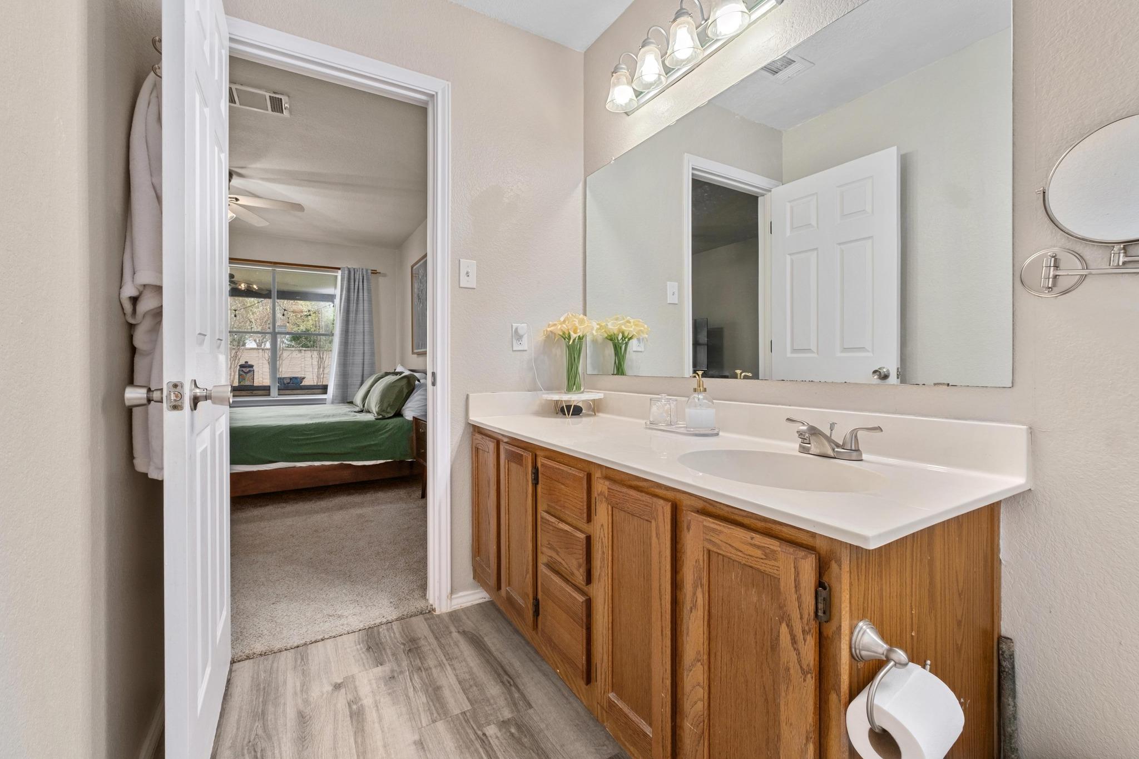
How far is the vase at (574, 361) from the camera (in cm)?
203.5
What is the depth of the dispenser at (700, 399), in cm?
149.5
